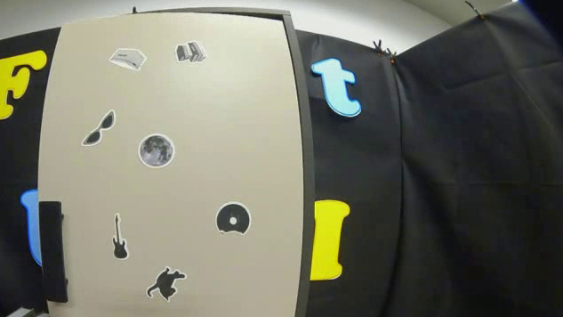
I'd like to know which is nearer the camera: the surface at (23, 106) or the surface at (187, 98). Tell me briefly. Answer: The surface at (187, 98).
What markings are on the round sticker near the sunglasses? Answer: Grey, mottled moon-like patches
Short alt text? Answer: Beige door with stickers against black fabric
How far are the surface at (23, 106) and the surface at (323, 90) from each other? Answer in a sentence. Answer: The distance is about 107.3 cm.
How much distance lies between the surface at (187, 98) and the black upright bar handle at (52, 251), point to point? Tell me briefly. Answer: About 27.9 cm apart.
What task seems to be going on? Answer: The robot may be about to open or close a door by its handle, though no contact is visible.
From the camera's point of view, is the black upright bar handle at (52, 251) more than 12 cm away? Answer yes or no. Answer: Yes
